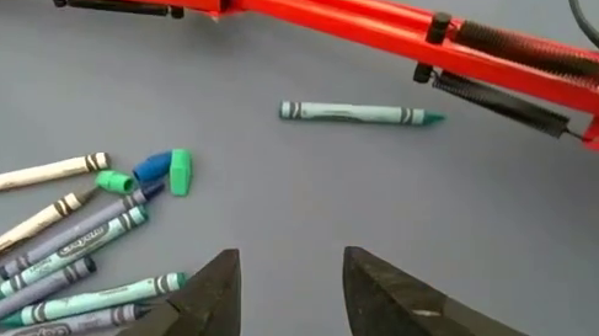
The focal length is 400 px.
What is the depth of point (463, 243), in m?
0.197
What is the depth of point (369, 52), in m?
0.241
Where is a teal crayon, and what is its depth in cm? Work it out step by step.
Location: (359, 113)
Edge pixels: (278, 110), (444, 117)
Apparent size = √((444 - 278)² + (117 - 110)²) = 166 px
Physical size ≈ 9.1 cm
Distance from the camera = focal length × physical size / apparent size = 400 × 9.1 / 166 = 21.9 cm
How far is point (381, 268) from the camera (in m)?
0.090
